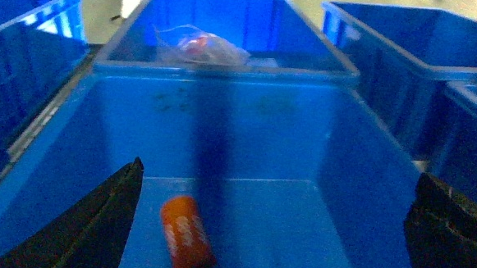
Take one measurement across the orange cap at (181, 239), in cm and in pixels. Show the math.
Actual span: about 3.9 cm
Edge pixels: (167, 243), (205, 234)
Span in pixels = sqrt((205 - 167)^2 + (243 - 234)^2) = 39 px
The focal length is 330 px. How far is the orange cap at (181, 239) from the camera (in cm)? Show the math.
Distance = focal length * actual span / span in pixels = 330 * 3.9 / 39 = 33.0 cm
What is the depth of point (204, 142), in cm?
43.6
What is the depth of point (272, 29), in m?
0.86
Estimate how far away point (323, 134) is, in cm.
44.4
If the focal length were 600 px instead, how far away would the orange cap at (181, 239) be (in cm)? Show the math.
Distance = focal length * actual span / span in pixels = 600 * 3.9 / 39 = 60.0 cm
